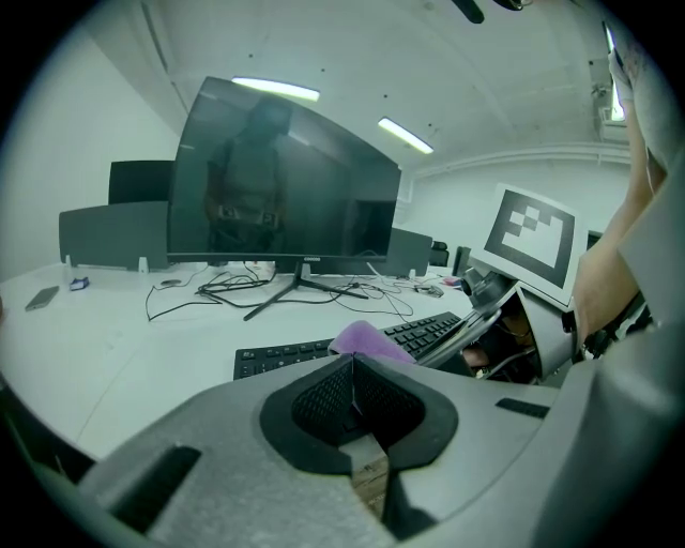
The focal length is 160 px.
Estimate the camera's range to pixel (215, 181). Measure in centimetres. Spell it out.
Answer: twenty-two centimetres
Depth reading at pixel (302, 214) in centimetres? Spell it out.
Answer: thirty-five centimetres
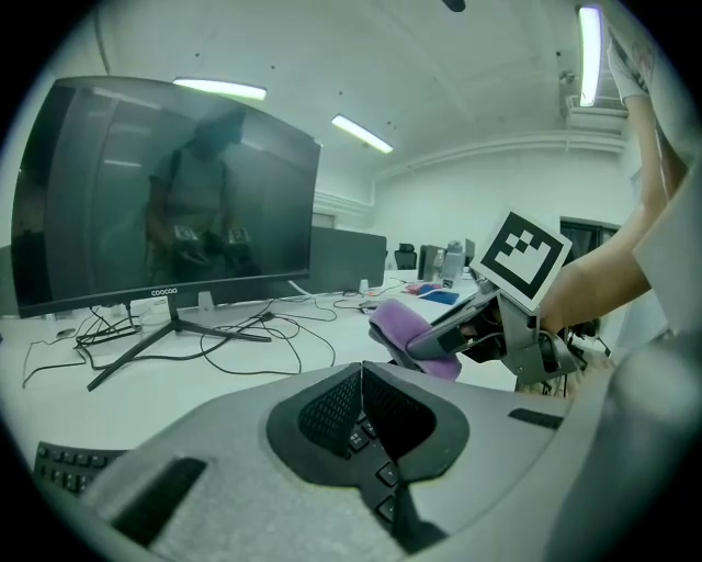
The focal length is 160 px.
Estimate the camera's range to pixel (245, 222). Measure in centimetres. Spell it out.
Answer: twenty-seven centimetres
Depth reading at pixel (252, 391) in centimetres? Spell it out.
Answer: seven centimetres
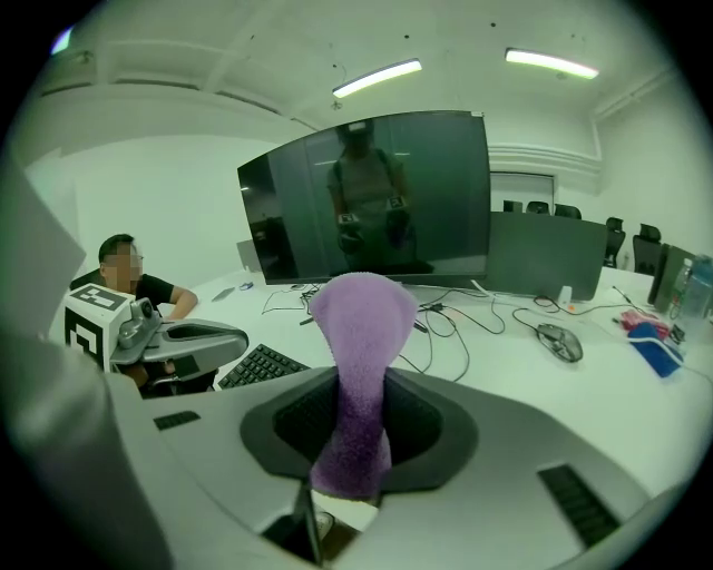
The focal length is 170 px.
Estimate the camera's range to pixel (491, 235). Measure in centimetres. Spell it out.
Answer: thirty-nine centimetres
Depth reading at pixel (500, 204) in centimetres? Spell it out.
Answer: two hundred one centimetres
